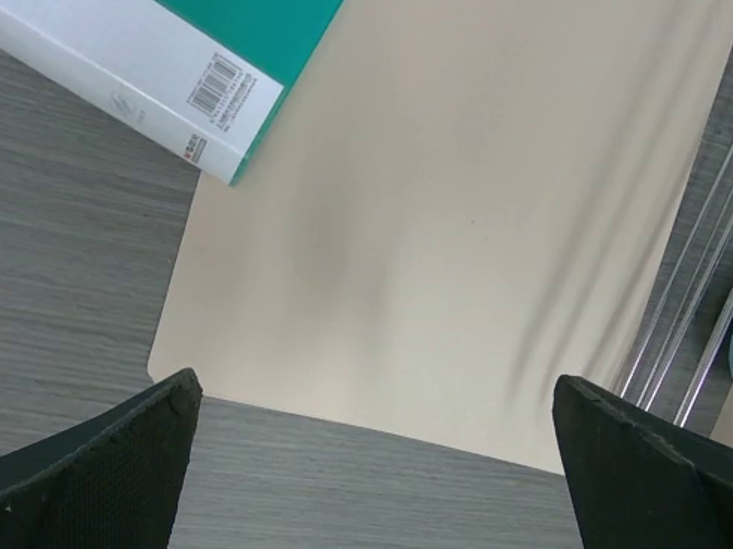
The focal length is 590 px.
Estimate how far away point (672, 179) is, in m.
0.306
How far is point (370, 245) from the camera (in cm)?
28.1
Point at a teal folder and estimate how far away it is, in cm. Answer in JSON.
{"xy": [238, 11], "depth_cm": 24.5}
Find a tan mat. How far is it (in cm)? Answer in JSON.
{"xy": [469, 173], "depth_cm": 28.7}
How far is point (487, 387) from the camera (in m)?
0.304
